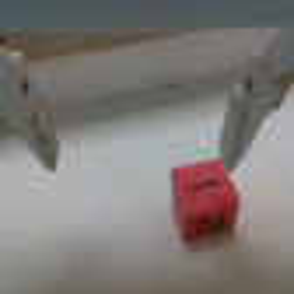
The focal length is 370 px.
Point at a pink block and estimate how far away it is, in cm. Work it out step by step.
Location: (201, 197)
Edge pixels: (196, 166), (212, 231)
Size in pixels = √((212 − 196)² + (231 − 166)²) = 67 px
True size ≈ 4.1 cm
Depth = focal length × true size ÷ size in pixels = 370 × 4.1 ÷ 67 = 22.6 cm
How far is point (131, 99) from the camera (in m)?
0.316
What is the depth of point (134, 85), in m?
0.314
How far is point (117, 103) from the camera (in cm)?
31.5
